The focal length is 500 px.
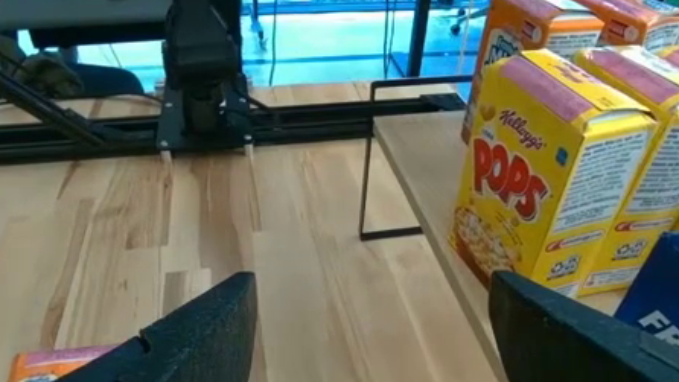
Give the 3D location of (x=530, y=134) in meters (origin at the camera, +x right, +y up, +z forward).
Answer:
(0.088, 0.026, 0.230)

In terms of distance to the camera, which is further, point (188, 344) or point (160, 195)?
point (160, 195)

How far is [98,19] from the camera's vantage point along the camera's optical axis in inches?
35.02

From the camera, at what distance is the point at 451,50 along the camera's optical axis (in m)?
3.04

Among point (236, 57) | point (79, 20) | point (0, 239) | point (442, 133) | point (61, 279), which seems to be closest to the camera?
point (442, 133)

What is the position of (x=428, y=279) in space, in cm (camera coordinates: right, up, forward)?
(9.0, -8.9, 49.7)

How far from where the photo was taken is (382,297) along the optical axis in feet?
1.56

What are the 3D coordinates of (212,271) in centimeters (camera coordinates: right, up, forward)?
(-12.7, -8.1, 49.1)

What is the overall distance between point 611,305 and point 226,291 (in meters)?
0.26

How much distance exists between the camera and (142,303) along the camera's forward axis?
455 millimetres

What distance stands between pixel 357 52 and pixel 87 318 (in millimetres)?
2697

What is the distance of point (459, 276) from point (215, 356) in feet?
0.79

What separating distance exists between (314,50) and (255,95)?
7.387ft

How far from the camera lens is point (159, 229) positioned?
537 millimetres

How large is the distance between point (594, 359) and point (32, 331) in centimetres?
47.9

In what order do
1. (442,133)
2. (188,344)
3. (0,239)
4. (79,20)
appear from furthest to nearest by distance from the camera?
1. (79,20)
2. (0,239)
3. (442,133)
4. (188,344)

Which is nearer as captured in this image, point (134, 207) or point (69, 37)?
point (134, 207)

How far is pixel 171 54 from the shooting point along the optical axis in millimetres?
567

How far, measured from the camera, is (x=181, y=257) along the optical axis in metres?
0.50

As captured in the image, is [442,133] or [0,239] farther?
[0,239]

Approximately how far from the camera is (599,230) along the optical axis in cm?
24.4

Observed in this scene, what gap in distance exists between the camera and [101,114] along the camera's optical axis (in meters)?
0.72

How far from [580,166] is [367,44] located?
9.710 ft
